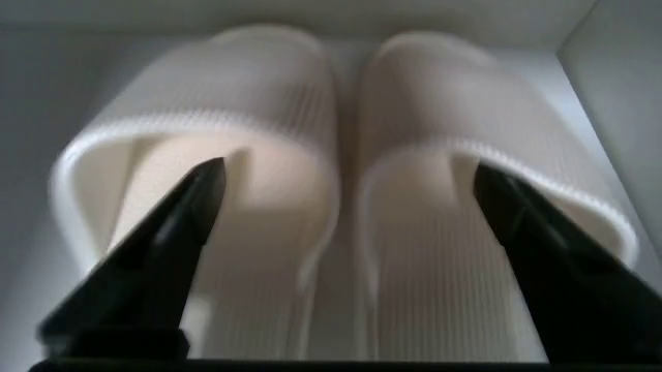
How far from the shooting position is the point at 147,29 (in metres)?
0.203

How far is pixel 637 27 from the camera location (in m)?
0.166

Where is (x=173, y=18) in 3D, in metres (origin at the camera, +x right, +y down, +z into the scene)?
(-0.091, -0.097, 0.196)

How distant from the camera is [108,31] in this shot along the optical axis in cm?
20.2

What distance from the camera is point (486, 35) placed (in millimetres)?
205

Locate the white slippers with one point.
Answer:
[259,154]

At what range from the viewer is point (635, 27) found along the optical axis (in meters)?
0.167

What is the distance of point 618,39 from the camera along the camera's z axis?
175 millimetres

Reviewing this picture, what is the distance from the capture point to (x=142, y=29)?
20.2cm

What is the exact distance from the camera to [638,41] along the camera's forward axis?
0.165 meters

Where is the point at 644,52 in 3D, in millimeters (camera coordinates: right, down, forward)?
(153, -65, 163)
